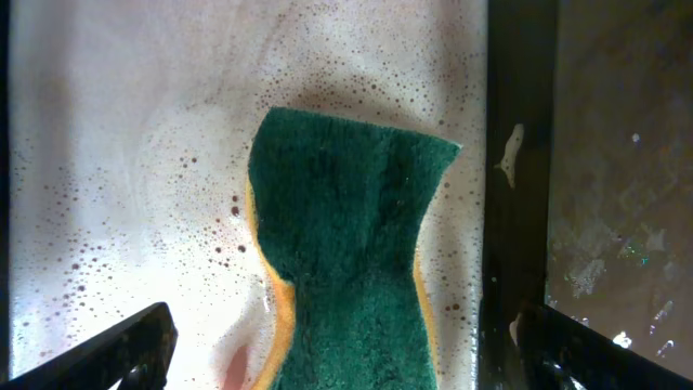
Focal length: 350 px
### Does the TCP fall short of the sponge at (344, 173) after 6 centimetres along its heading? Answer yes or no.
no

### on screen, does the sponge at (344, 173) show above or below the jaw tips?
above

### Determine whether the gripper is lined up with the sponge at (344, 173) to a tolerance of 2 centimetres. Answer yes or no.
no

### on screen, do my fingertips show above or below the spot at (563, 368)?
above

